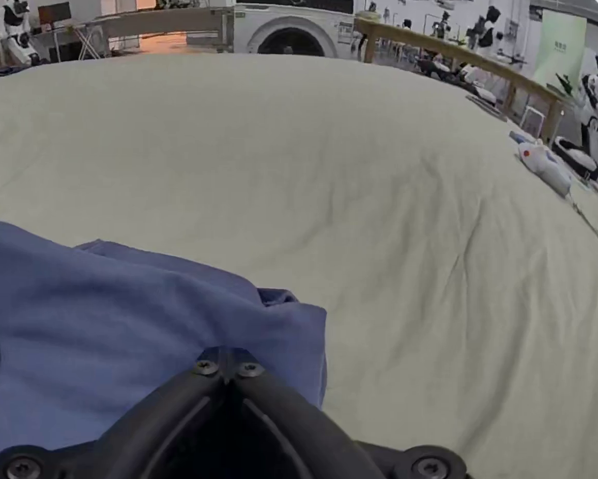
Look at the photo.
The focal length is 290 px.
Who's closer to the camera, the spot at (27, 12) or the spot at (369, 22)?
The spot at (369, 22)
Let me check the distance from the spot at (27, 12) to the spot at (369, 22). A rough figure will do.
Approximately 3.99 m
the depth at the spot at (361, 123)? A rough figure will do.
Approximately 0.40 m
